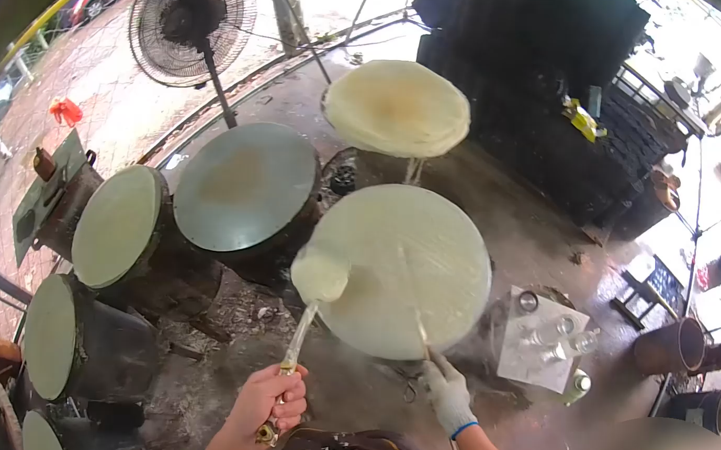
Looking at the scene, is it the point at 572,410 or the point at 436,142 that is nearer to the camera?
the point at 436,142

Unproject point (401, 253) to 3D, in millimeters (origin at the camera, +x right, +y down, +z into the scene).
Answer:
(78, 54, 615)

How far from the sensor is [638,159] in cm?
115.9

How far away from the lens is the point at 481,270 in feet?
2.156

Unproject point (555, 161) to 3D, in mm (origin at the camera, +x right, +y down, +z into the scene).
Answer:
(957, -353, 1378)

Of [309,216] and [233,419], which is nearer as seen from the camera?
[233,419]

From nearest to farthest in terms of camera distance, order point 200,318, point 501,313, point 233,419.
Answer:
point 233,419, point 501,313, point 200,318

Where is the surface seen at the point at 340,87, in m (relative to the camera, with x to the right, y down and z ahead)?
(-0.066, -0.371, 0.812)

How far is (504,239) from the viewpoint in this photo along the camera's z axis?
1695 millimetres

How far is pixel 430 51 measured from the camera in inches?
63.14

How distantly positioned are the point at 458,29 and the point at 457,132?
111.8cm

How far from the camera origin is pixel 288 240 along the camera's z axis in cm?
76.8

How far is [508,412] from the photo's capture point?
119.2 centimetres

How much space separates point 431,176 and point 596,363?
4.797ft

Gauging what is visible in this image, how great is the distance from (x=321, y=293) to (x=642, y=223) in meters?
1.969

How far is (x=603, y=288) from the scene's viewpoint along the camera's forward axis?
4.849ft

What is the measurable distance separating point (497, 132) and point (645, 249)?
4.598 feet

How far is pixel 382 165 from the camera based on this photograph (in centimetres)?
98.0

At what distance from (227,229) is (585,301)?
1.810 metres

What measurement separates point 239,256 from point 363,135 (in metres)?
0.423

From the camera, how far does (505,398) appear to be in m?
1.206

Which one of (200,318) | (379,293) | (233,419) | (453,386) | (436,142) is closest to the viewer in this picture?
(233,419)
